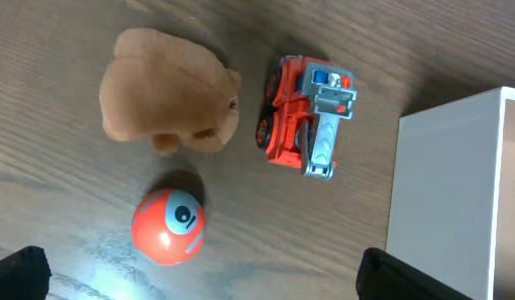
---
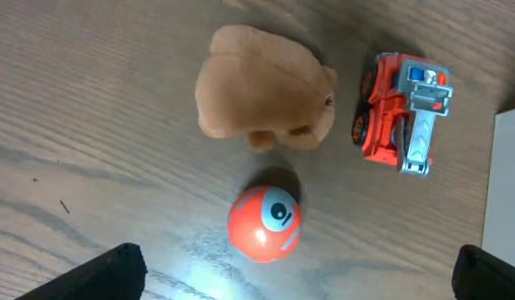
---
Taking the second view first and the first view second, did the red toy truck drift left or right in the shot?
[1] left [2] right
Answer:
1
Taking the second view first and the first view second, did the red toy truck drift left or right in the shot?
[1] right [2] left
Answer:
2
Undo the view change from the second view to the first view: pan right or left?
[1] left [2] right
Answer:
1
